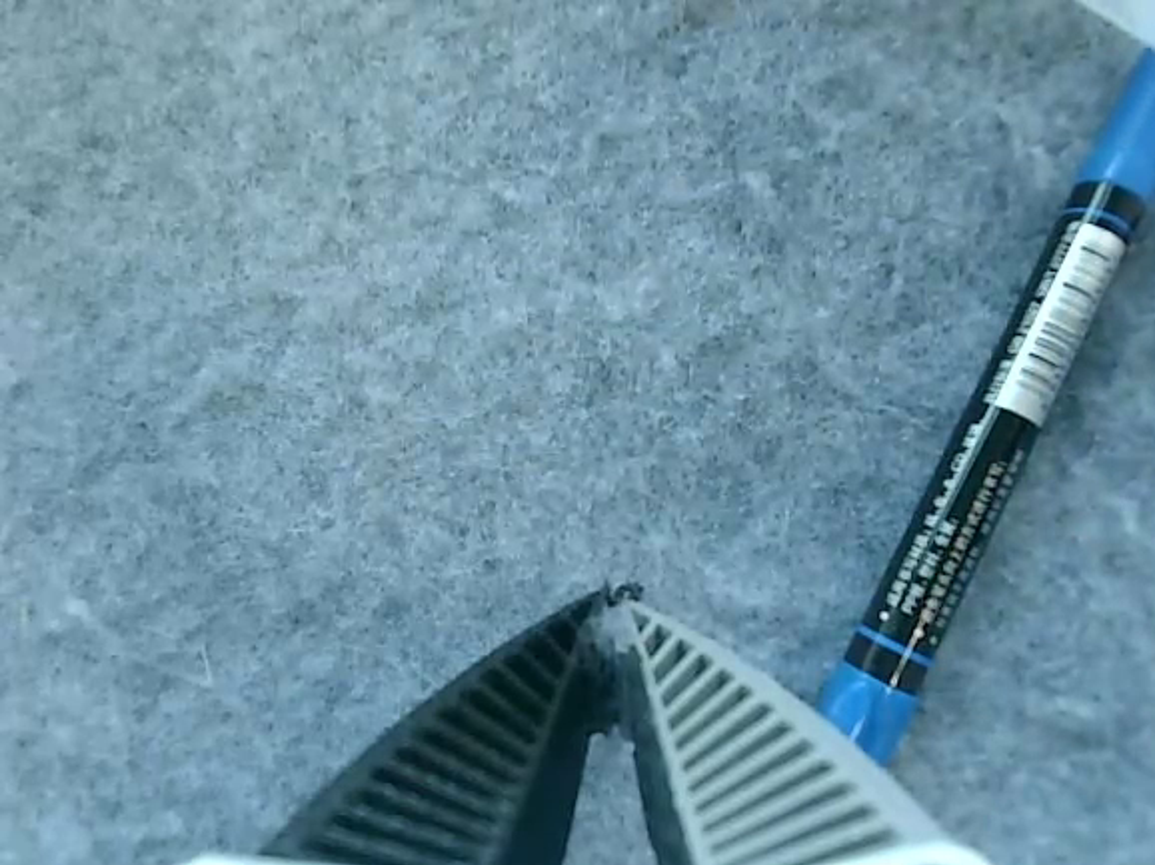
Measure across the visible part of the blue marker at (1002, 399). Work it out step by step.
True size ≈ 1.0 cm
Edge pixels: (977, 387), (1043, 420)
Size in pixels = √((1043 - 977)² + (420 - 387)²) = 74 px
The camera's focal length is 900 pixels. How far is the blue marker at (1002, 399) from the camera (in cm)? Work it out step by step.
Depth = focal length · true size / size in pixels = 900 · 1.0 / 74 = 12.2 cm
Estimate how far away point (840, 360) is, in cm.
14.2
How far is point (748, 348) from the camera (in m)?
0.145
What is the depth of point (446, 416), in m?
0.151
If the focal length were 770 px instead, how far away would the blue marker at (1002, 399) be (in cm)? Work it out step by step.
Depth = focal length · true size / size in pixels = 770 · 1.0 / 74 = 10.4 cm
